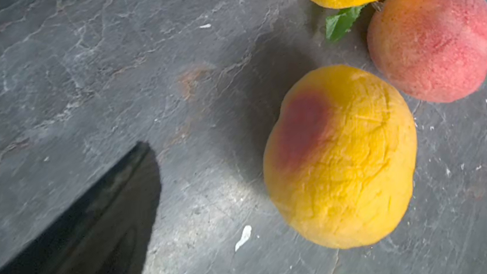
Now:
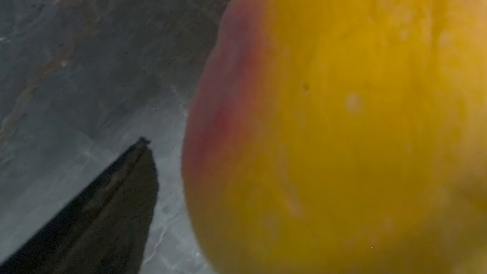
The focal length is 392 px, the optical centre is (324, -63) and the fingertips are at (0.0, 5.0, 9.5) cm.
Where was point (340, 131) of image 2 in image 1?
[363, 137]
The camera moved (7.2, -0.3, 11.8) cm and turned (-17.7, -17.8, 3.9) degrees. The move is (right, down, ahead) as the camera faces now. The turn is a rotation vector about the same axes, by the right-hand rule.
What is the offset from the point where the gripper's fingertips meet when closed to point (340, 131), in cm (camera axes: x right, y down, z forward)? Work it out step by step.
In image 1: (363, 137)
Lens distortion: small
Corrected for the turn = (363, 137) rotated by (17.7, 17.8, -3.9) degrees = (494, 4)
Disparity in x = 494 - 340 = 154 px
Pixels from centre = 494 - 324 = 170 px
Depth = (focal length * move right - pixels from centre * move ahead) / disparity = (392 * 7.2 - 170 * 11.8) / 154 = (2822.4 - 2006) / 154 = 816.4 / 154 = 5.3 cm
Right of the camera ~ 0.2 cm
Down from the camera ~ 2.4 cm
Offset = (right, down, depth) - fingertips = (0.2, 2.4, 5.3) - (0.0, 5.0, 9.5) = (0.2, -2.6, -4.2) cm
Between the fingers? no
